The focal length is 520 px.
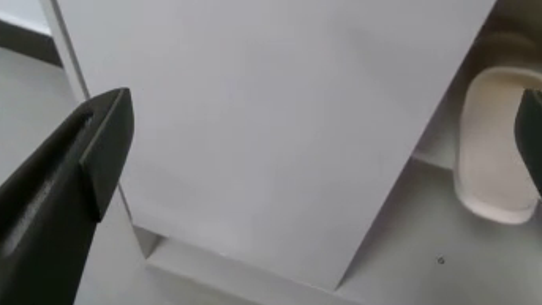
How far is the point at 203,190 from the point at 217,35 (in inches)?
8.59

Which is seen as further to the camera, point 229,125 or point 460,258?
point 460,258

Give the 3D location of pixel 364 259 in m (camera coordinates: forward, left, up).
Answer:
(0.647, -0.118, -0.134)

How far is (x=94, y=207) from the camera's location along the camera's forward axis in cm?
10.6

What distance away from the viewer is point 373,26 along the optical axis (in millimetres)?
283

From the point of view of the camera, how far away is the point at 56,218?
0.088 m

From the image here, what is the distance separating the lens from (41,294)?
8.4 cm

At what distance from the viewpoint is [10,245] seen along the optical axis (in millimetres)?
82

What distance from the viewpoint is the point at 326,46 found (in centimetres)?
30.6

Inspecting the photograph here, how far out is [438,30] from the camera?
0.887ft

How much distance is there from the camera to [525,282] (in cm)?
63.7

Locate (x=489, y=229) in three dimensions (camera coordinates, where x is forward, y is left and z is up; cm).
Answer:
(66.5, -28.6, -10.1)

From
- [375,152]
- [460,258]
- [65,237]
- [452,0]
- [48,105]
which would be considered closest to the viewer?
[65,237]

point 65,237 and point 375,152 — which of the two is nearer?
point 65,237

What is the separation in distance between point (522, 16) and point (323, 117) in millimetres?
315

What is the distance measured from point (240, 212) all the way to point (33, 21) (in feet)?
1.872

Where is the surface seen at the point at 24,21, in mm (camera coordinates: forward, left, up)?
(875, 415, 222)

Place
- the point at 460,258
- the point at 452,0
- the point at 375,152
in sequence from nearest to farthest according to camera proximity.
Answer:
the point at 452,0 → the point at 375,152 → the point at 460,258

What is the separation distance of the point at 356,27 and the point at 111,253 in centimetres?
61.8

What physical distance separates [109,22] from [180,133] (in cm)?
11.8

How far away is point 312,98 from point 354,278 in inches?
13.92

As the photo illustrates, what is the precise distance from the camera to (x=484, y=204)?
43.3cm

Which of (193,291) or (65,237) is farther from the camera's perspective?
(193,291)
